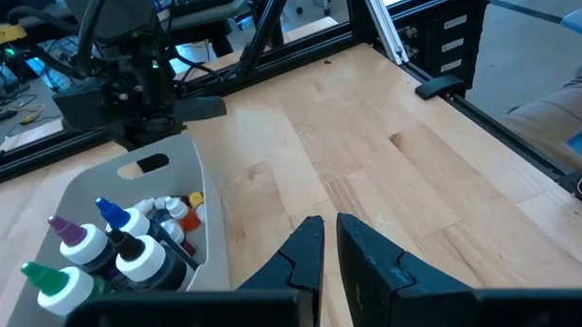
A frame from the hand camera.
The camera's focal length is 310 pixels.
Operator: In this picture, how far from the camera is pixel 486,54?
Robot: Around 1750 millimetres
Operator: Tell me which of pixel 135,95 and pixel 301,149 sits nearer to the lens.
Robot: Pixel 135,95
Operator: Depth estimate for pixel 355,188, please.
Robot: Around 318 millimetres
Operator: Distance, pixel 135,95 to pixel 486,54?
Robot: Around 2010 millimetres
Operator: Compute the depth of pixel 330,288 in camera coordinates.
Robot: Around 250 millimetres
